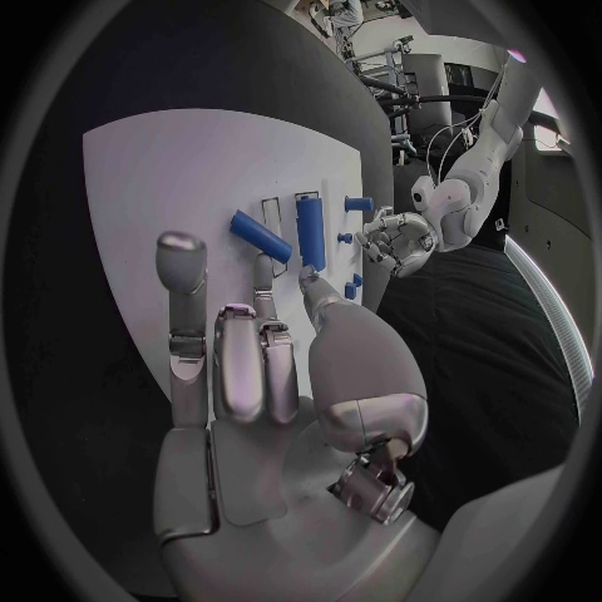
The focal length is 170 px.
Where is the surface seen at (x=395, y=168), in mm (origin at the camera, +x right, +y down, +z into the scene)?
(760, -808, 1014)

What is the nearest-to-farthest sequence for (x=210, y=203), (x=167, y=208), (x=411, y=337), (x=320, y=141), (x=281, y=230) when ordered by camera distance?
1. (x=167, y=208)
2. (x=210, y=203)
3. (x=281, y=230)
4. (x=320, y=141)
5. (x=411, y=337)

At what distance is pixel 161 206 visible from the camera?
0.256 feet

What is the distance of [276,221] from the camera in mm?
139

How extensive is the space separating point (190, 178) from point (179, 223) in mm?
25

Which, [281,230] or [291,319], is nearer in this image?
[281,230]

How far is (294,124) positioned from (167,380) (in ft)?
0.73

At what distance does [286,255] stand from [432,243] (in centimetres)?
28.1

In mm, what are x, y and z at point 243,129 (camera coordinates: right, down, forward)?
(-43, -111, 107)

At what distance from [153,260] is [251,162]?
0.10m

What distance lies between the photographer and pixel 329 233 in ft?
0.72

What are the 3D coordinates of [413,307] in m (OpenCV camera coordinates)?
(0.854, 0.044, 1.063)

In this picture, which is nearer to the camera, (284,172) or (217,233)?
(217,233)

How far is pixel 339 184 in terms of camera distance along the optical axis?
22.6 centimetres

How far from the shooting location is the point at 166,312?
3.63 inches

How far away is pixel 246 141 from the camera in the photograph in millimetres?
111

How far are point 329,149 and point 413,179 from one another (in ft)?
3.89

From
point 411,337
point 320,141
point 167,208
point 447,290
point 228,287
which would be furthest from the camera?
point 447,290

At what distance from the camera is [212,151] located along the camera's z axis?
94mm

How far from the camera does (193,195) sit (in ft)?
0.30

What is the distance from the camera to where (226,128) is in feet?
0.32

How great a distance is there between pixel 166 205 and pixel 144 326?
6.3 centimetres

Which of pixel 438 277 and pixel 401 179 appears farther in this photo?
pixel 438 277
